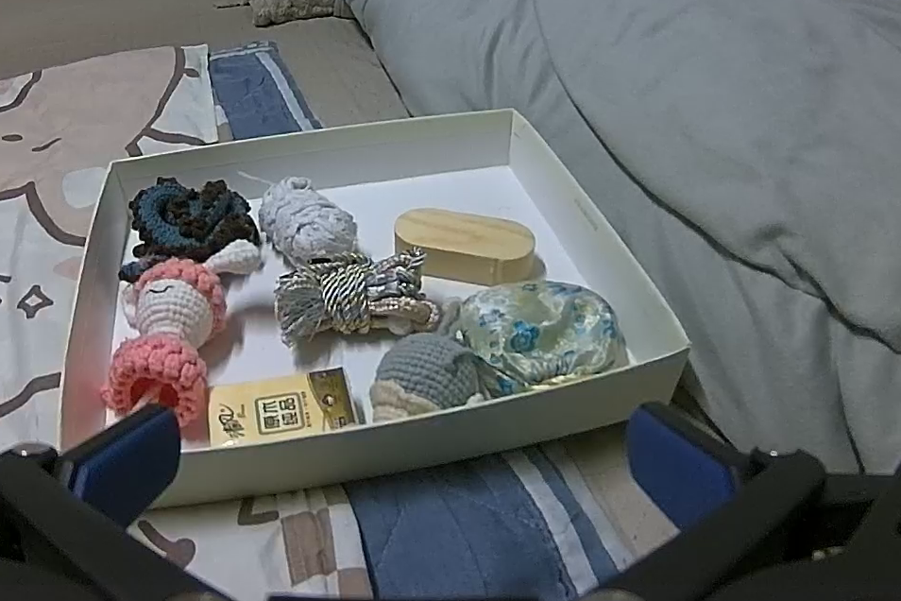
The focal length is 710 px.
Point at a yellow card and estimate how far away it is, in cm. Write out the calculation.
Location: (282, 412)
Endpoints: (208, 419), (350, 397)
Apparent span = sqrt((350 - 208)**2 + (419 - 397)**2) = 144 px
Physical span ~ 7.1 cm
Distance = focal length * physical span / apparent span = 710 * 7.1 / 144 = 35.0 cm
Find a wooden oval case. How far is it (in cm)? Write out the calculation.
Location: (462, 247)
Endpoints: (393, 236), (541, 260)
Apparent span = sqrt((541 - 393)**2 + (260 - 236)**2) = 150 px
Physical span ~ 9.5 cm
Distance = focal length * physical span / apparent span = 710 * 9.5 / 150 = 45.0 cm
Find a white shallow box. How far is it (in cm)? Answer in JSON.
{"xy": [396, 440], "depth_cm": 31.2}
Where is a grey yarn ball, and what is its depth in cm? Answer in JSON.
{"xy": [306, 218], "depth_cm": 43.6}
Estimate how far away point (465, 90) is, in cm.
59.1
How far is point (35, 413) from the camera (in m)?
0.351
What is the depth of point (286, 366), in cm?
39.0
